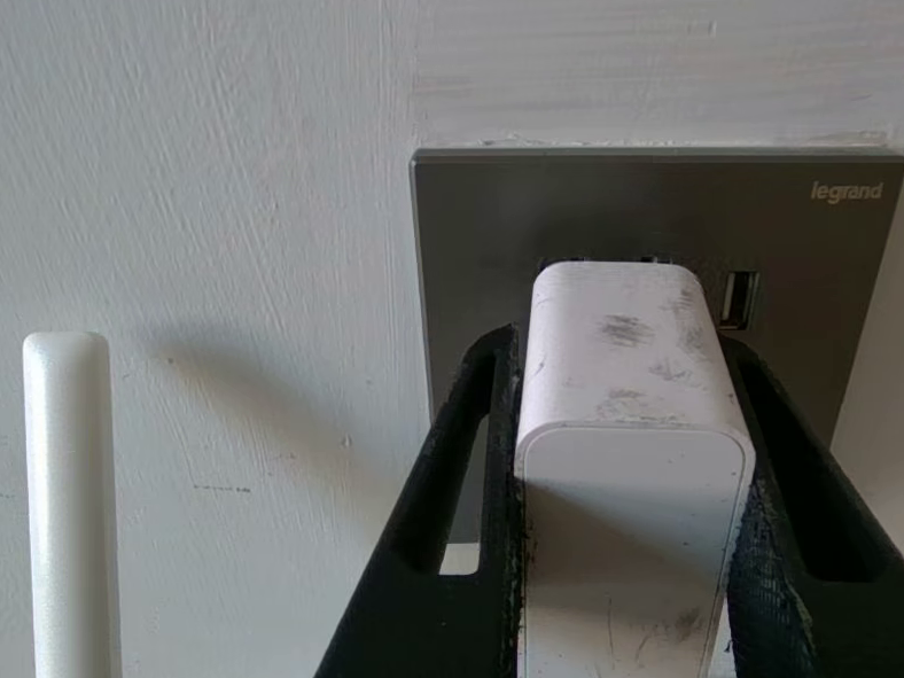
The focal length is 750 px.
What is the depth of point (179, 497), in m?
0.168
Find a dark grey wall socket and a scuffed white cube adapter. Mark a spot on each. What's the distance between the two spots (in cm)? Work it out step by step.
Dark grey wall socket: at (769, 217), depth: about 13.3 cm
Scuffed white cube adapter: at (636, 458), depth: about 9.1 cm
Offset in the image plane: about 4.9 cm
Depth offset = 13.3 - 9.1 = 4.2 cm
Total distance = sqrt(offset in the image plane^2 + depth offset^2) = sqrt(4.9^2 + 4.2^2) = 6.5 cm
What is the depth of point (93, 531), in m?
0.137
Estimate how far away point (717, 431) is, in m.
0.089
